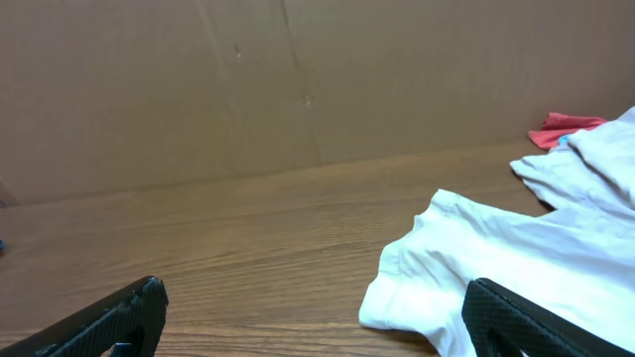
Input: Estimate depth: the cardboard wall located at (248, 80).
a) 119.4 cm
b) 58.4 cm
Output: b
Input: Please report the distance between the lens and the point at (425, 234).
a) 345.9 cm
b) 34.7 cm
c) 74.7 cm
d) 160.8 cm
Output: b
Input: Compute the depth of the point at (334, 246) in camera coordinates.
a) 40.7 cm
b) 82.2 cm
Output: a
Input: For this photo, is the point at (314, 325) or the point at (178, 154) closer to the camera?
a) the point at (178, 154)
b) the point at (314, 325)
Output: b
Input: More than 40 cm between the camera and the point at (47, 85)?
a) Yes
b) No
Output: a
Input: Between the point at (47, 85) and the cardboard wall located at (248, 80), how far is it?
a) 86.9 cm
b) 42.1 cm
c) 179.5 cm
Output: b
Input: Give me the depth of the point at (84, 327).
a) 3.1 cm
b) 6.3 cm
c) 1.5 cm
Output: b
Input: Work out how far the point at (47, 71) is from the camera's viewpoint.
a) 106.5 cm
b) 62.5 cm
Output: b
